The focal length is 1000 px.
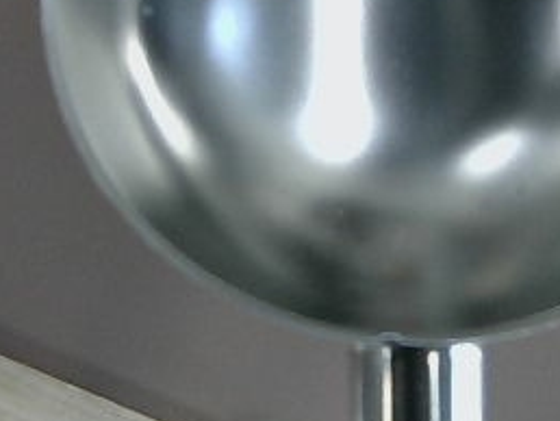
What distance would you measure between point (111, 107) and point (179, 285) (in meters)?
0.249

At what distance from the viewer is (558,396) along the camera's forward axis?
1.231 feet

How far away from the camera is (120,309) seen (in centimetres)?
37.6

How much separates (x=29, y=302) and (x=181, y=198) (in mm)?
270

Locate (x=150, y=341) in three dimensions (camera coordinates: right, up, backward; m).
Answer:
(-0.048, -0.049, -0.380)

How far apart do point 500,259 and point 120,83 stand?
0.052 metres

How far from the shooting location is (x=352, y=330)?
11.8 cm

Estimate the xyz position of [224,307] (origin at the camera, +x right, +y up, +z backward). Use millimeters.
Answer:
(-20, -36, -373)

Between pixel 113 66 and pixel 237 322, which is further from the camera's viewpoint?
pixel 237 322

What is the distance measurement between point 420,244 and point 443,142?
0.51 inches

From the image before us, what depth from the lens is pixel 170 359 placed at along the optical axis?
1.252 feet

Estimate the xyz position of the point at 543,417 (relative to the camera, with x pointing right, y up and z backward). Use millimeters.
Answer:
(100, -78, -379)

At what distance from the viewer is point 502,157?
121 mm

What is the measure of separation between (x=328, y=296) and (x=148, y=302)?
0.262 meters

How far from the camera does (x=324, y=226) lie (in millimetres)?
121

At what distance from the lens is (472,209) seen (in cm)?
12.0

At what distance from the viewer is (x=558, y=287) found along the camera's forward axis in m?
0.120

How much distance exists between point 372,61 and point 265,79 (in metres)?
0.014

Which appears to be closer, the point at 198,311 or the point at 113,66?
the point at 113,66

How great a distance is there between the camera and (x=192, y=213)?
0.405ft
